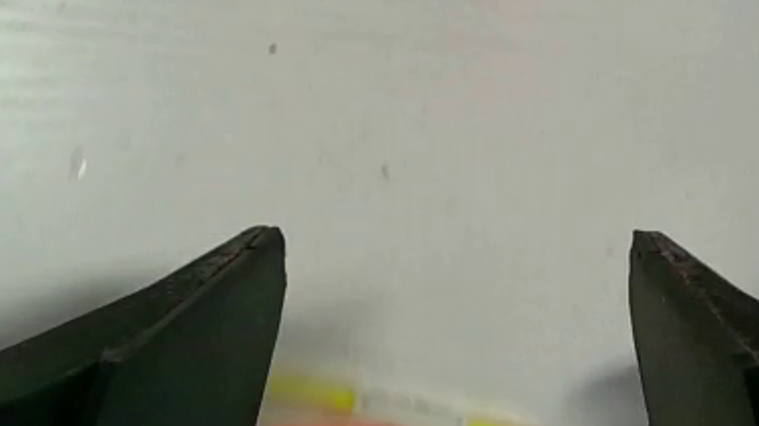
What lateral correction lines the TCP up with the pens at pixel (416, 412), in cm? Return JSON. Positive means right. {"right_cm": -1.4}
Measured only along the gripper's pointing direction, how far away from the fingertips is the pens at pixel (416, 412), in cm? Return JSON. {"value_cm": 1.1}
